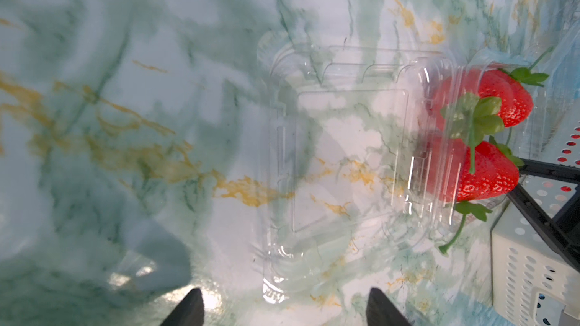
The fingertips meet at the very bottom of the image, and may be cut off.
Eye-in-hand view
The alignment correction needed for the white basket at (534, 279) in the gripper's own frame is 287 millimeters right and 160 millimeters down.
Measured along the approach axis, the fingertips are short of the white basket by 137 millimeters.
